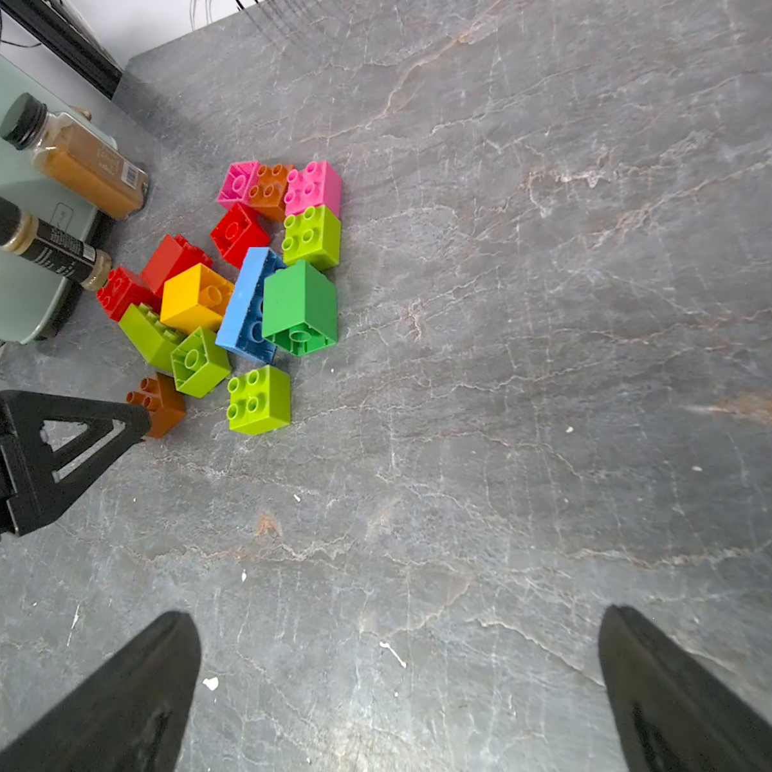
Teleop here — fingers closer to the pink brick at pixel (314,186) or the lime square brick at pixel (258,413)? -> the lime square brick
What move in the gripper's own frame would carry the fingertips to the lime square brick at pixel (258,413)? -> 3.3 inches left, 1.5 inches down, 6.1 inches forward
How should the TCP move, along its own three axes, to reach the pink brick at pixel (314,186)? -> 2.2 inches left, 2.8 inches up, 9.5 inches forward
